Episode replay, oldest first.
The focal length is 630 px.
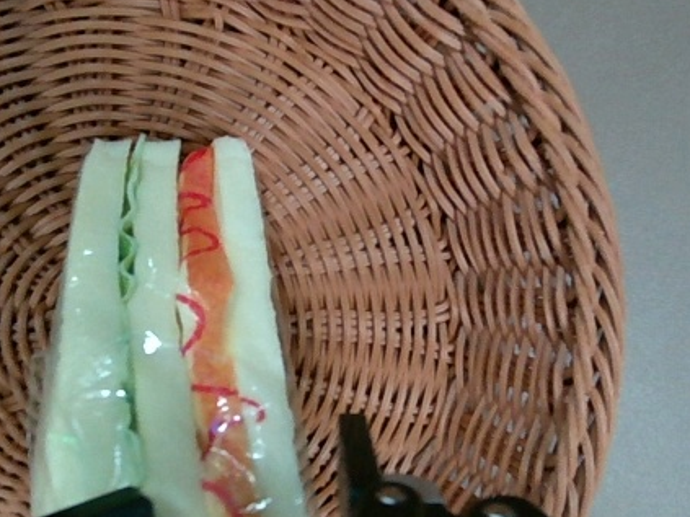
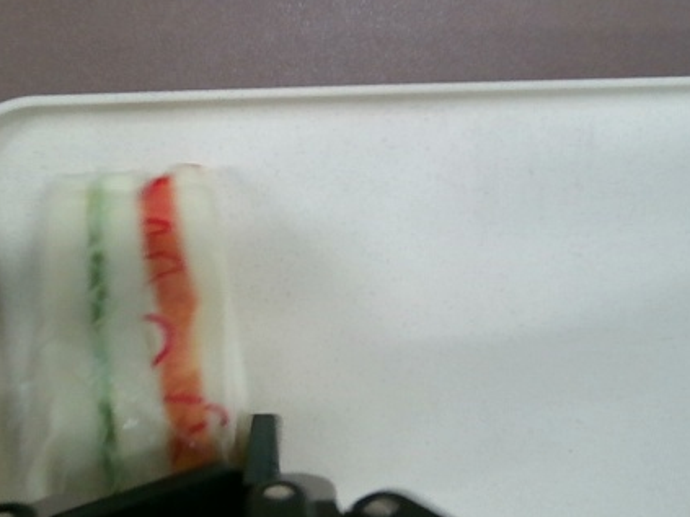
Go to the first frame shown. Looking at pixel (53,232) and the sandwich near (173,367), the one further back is pixel (53,232).
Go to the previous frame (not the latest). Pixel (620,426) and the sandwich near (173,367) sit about 7in from each other.
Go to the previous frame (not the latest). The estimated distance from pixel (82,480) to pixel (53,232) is 4in.
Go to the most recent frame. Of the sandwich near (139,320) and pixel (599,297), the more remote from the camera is pixel (599,297).
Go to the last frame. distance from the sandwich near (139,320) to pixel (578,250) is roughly 7in
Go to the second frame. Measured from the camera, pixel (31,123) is 8in away.
